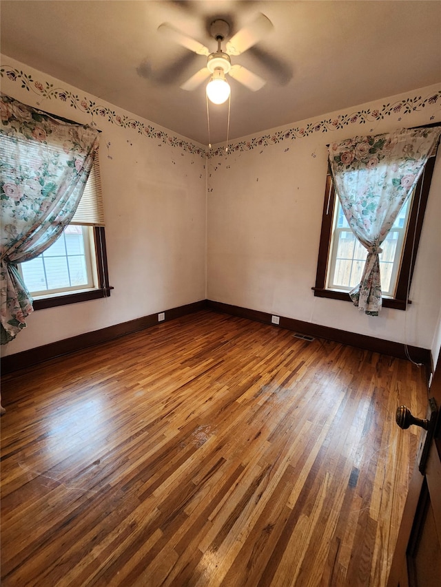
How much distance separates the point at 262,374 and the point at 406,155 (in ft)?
8.30

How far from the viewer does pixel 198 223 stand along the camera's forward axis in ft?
13.2

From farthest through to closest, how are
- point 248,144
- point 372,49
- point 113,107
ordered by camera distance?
point 248,144
point 113,107
point 372,49

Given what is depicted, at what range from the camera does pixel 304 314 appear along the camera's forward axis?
3.36 m

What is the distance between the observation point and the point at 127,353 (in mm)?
2770

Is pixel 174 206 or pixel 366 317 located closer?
pixel 366 317

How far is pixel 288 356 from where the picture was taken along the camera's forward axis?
9.12 feet

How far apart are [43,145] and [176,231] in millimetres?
1796

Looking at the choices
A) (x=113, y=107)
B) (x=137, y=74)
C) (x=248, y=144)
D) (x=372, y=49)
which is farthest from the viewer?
(x=248, y=144)

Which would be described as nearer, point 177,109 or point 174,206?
point 177,109

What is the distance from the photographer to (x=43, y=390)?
82.9 inches

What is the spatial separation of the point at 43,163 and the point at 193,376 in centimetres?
235

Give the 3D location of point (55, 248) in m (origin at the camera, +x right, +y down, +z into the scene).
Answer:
(-1.69, -0.46, 2.53)

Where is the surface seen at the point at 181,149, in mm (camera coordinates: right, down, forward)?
(-552, -2042, 3512)

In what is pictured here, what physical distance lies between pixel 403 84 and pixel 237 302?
9.98 feet

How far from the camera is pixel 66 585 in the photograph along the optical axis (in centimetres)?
95

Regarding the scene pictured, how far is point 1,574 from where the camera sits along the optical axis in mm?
974

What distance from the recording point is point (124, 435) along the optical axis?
166cm

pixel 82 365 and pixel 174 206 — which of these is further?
pixel 174 206

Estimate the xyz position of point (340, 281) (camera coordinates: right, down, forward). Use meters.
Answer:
(1.49, -0.15, 3.07)

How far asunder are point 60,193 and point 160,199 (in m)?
1.31

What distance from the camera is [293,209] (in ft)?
10.6

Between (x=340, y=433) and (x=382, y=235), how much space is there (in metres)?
1.99
